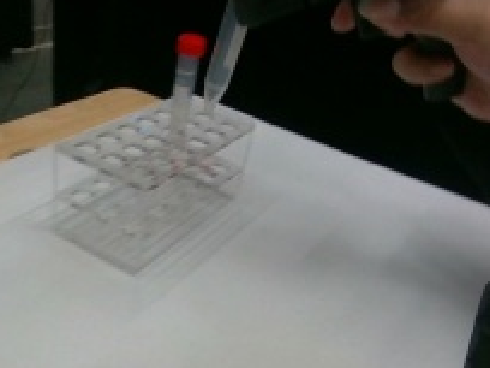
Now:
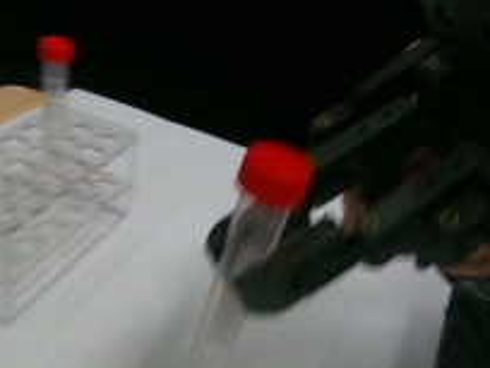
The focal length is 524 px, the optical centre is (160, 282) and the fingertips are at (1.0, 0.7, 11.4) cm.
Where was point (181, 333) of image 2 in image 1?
[282, 299]
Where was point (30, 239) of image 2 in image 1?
[158, 204]
